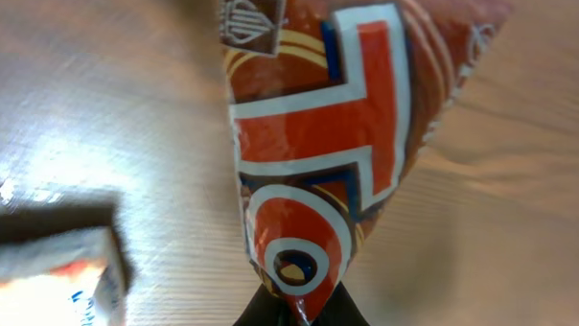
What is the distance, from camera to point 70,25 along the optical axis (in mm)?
108

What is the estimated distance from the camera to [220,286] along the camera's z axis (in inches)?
7.29

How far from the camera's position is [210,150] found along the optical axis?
0.478 ft

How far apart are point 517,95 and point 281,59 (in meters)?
0.20

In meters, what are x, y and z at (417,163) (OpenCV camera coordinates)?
(0.081, 0.000, 0.195)

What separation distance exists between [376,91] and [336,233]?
2.9 cm

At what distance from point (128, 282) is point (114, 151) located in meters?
0.07

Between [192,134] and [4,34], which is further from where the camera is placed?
[192,134]

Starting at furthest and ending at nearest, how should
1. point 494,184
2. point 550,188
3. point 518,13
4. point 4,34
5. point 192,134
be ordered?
1. point 550,188
2. point 494,184
3. point 518,13
4. point 192,134
5. point 4,34

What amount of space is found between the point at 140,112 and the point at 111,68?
0.02 metres

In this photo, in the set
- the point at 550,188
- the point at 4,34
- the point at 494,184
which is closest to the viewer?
the point at 4,34

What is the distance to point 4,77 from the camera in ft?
0.36

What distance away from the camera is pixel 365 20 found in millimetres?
61

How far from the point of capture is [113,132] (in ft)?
0.42

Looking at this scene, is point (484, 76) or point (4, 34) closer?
point (4, 34)

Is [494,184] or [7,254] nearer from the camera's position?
[7,254]

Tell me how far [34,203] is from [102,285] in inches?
1.74

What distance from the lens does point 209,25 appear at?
12.3 centimetres

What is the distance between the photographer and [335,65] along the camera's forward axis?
0.06 meters

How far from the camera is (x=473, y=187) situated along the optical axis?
225 mm

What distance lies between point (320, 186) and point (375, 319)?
0.25m

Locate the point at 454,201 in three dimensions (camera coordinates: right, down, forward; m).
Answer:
(0.122, 0.029, 0.226)

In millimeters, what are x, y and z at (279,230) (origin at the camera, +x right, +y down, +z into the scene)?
(-2, 13, 61)
